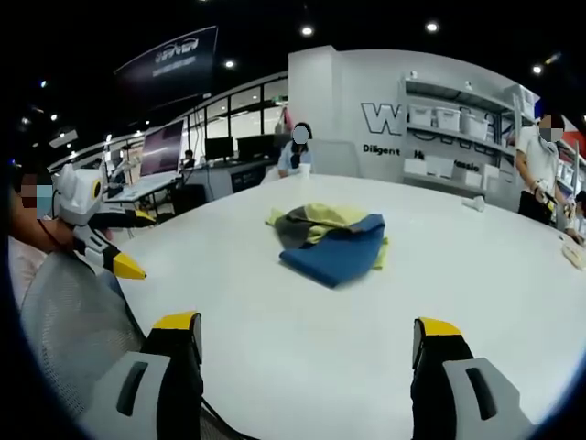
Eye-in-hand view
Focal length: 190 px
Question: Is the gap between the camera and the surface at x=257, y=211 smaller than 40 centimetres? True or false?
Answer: False.

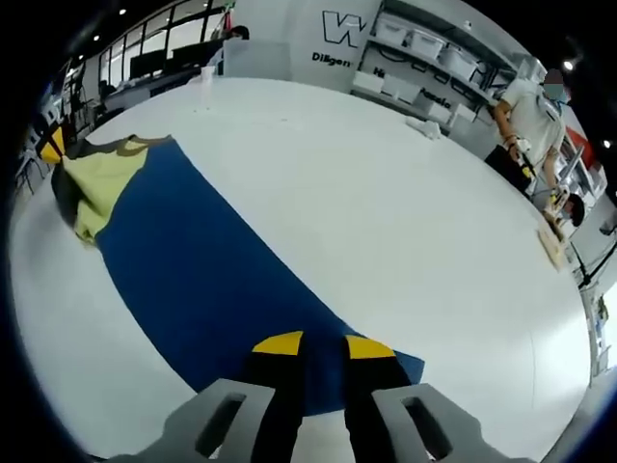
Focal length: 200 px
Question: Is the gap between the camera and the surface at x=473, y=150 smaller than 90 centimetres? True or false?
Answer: False.

